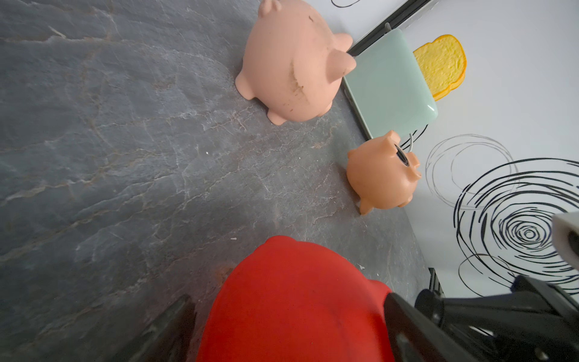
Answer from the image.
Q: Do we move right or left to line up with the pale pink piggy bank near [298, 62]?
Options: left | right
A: right
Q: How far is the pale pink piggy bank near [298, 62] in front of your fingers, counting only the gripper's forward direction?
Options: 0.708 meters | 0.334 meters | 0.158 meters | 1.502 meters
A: 0.158 meters
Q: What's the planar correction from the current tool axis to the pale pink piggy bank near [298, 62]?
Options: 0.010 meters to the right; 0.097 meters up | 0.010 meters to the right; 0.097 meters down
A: 0.010 meters to the right; 0.097 meters up
